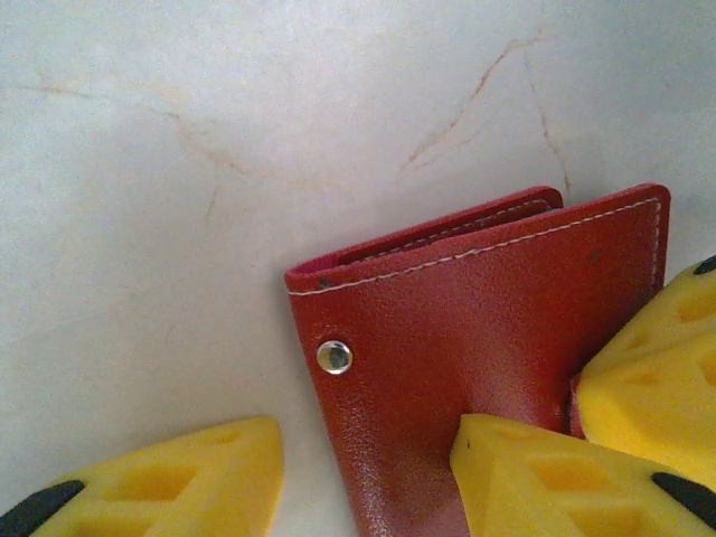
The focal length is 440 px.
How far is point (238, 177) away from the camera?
0.259 ft

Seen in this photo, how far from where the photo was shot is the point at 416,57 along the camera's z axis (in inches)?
3.42

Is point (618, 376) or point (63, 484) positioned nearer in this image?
point (63, 484)

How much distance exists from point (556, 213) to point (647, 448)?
0.046 meters

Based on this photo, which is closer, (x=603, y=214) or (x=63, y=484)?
(x=63, y=484)

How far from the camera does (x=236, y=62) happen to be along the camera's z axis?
0.075m

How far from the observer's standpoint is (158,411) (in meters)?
0.082

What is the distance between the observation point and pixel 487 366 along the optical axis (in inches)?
3.55

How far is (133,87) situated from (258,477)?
7.0 centimetres

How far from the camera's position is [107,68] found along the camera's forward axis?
0.068 m

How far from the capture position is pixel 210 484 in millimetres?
62

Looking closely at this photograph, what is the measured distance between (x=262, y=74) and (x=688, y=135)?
0.384 feet

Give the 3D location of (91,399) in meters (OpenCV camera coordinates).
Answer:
(-0.047, 0.023, 0.077)

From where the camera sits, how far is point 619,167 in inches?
4.46

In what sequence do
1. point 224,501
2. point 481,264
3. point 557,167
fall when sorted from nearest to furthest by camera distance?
point 224,501
point 481,264
point 557,167

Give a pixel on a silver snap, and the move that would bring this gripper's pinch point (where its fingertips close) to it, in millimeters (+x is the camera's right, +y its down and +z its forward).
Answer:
(333,357), offset (-6, -19, -13)

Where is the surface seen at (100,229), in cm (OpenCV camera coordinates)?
(-4.3, -0.6, 7.2)

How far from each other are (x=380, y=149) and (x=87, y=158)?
0.052 m
